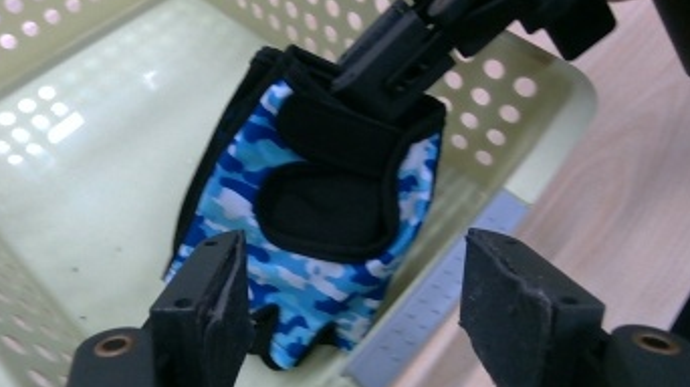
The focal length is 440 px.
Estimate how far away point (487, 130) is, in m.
0.205
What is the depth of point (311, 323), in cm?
17.4
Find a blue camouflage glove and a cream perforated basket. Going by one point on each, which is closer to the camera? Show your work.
Blue camouflage glove: at (315, 176), depth ≈ 16.1 cm
Cream perforated basket: at (65, 85), depth ≈ 26.6 cm
Compare the depths: 16.1 < 26.6
Closer to the camera: blue camouflage glove
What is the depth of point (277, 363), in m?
0.181
